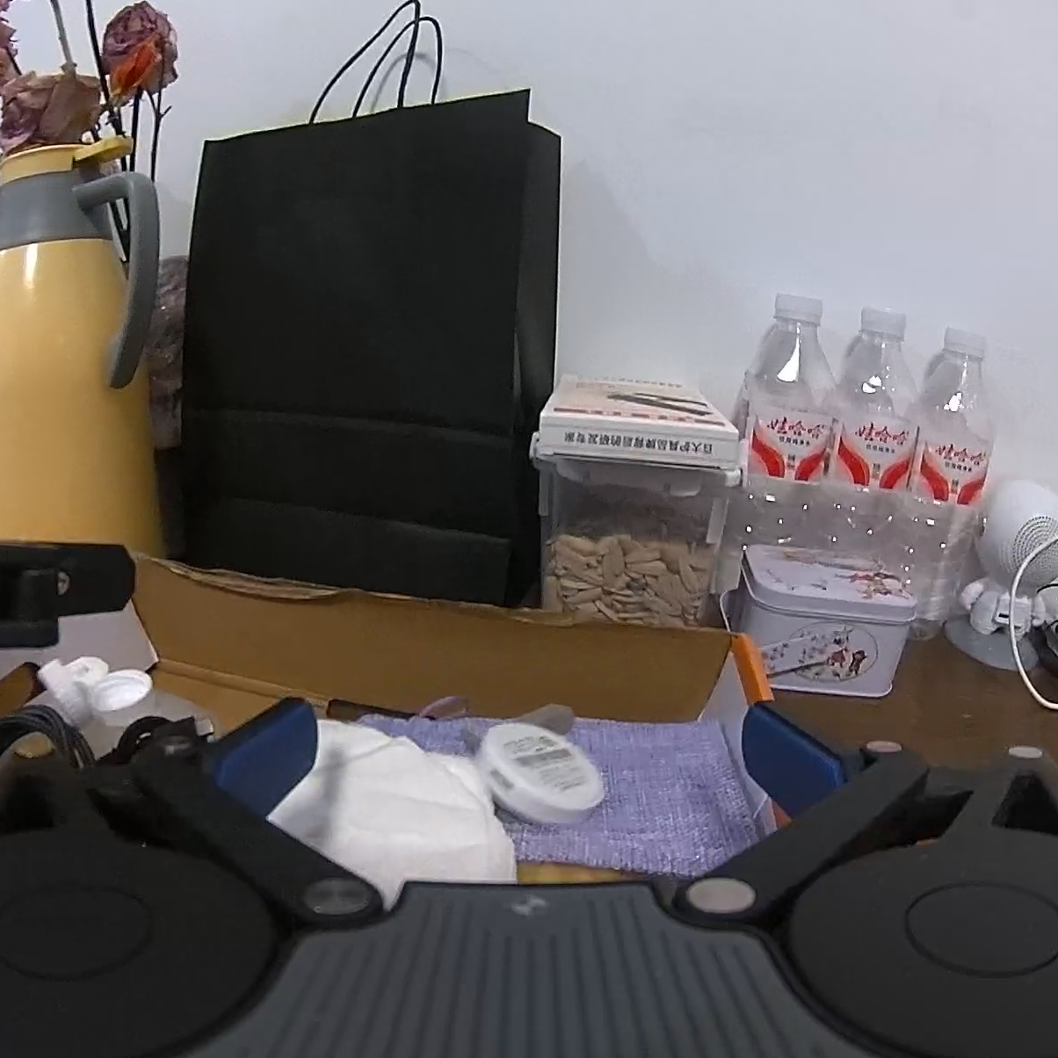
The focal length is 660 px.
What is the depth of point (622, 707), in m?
0.288
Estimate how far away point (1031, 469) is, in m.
0.398
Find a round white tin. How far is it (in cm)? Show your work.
Location: (545, 773)
Opposite edges: (476, 750), (600, 802)
Size in pixels = sqrt((600 - 476)^2 + (802 - 750)^2) = 134 px
Actual size: about 3.9 cm
Distance = focal length * actual size / size in pixels = 660 * 3.9 / 134 = 19.2 cm
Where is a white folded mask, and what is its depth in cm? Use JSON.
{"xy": [409, 804], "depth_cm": 16.1}
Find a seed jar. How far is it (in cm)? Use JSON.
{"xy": [628, 549], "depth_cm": 35.9}
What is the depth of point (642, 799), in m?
0.186
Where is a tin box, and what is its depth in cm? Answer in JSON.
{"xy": [822, 628], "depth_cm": 33.9}
